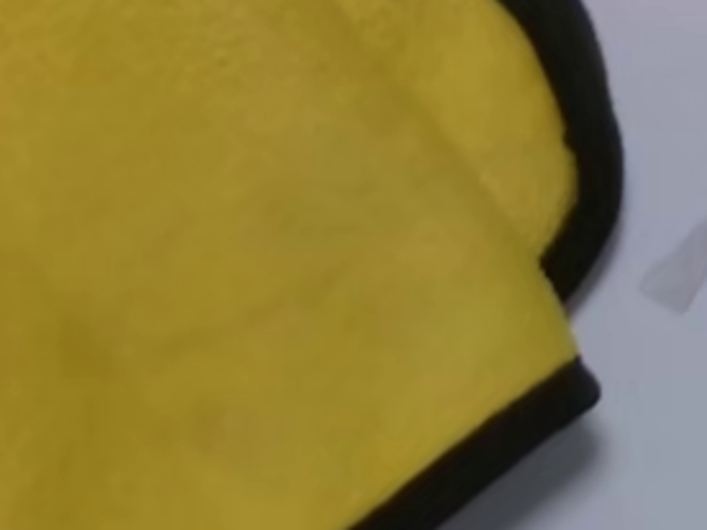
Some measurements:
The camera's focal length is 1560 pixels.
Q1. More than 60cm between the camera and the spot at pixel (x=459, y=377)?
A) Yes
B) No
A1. B

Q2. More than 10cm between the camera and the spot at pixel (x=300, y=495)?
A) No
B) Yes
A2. B

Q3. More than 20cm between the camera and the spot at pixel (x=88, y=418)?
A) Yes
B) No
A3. A

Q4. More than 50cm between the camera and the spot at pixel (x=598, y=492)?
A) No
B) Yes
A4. A

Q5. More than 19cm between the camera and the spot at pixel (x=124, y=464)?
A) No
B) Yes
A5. B

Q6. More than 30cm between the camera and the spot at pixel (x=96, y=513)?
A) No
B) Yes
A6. A

